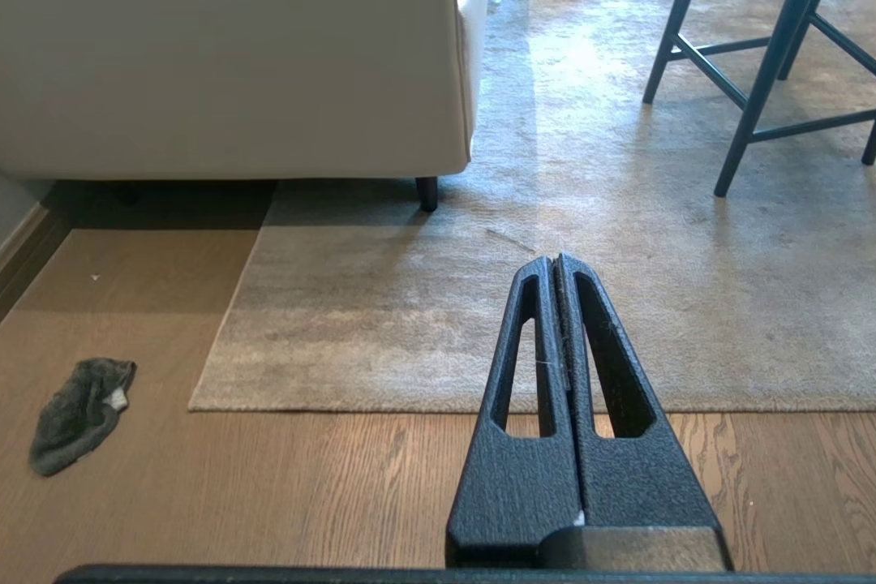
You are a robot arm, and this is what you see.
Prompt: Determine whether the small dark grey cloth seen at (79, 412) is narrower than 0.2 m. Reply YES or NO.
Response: YES

